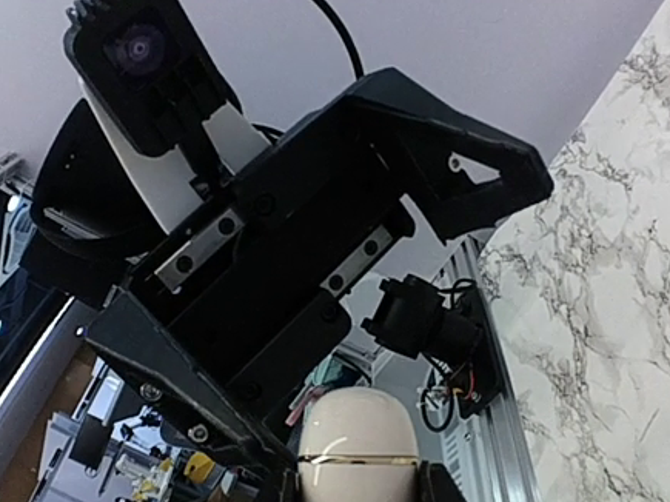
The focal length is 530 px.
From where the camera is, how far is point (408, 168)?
0.190 m

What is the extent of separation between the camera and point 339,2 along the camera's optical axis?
642mm

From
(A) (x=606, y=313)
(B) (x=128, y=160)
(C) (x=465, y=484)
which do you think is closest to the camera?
(B) (x=128, y=160)

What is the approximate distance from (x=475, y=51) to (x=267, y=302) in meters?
0.585

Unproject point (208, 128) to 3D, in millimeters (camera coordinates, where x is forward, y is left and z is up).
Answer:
(183, 45, 43)

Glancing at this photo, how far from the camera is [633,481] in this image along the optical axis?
12.82 inches

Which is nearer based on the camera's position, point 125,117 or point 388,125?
point 125,117

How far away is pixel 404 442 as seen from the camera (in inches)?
3.45

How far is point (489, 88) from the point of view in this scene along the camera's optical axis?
26.92 inches

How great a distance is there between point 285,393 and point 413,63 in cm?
58.7

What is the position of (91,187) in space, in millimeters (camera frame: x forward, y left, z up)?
(224, 111, 28)

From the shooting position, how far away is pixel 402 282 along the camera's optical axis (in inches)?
23.05

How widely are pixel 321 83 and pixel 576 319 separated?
0.447 m

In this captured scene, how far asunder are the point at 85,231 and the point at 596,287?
0.445 m

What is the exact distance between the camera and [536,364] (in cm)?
50.9

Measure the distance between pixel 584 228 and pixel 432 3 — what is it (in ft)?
1.140

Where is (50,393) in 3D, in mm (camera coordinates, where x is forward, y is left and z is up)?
(4446, 2705, -1376)

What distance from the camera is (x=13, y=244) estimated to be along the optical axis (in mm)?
3991

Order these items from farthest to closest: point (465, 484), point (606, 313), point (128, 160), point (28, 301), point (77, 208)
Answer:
point (28, 301)
point (465, 484)
point (606, 313)
point (77, 208)
point (128, 160)

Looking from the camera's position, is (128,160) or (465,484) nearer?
(128,160)

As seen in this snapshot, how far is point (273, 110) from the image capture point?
721 millimetres

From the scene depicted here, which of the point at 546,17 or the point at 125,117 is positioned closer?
the point at 125,117

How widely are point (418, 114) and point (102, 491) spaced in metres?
3.949
